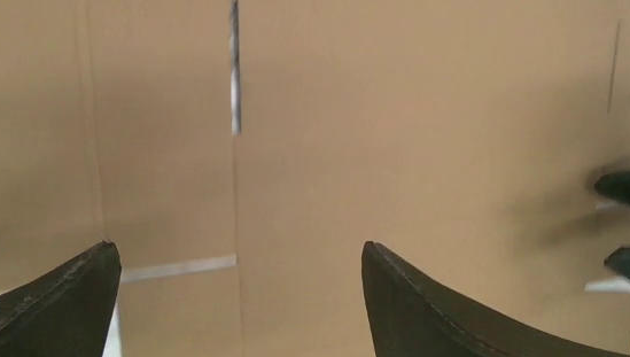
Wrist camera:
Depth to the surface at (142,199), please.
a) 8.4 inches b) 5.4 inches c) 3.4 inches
a)
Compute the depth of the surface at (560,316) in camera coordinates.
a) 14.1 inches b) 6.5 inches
a)
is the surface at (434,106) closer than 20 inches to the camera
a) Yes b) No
a)
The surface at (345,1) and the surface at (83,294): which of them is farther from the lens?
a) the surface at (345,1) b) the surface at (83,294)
a)
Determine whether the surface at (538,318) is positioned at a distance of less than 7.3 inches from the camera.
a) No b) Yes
a)
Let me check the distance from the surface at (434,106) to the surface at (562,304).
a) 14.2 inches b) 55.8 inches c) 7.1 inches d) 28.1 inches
c)
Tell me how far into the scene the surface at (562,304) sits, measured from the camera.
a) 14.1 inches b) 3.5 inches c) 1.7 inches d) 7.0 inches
a)
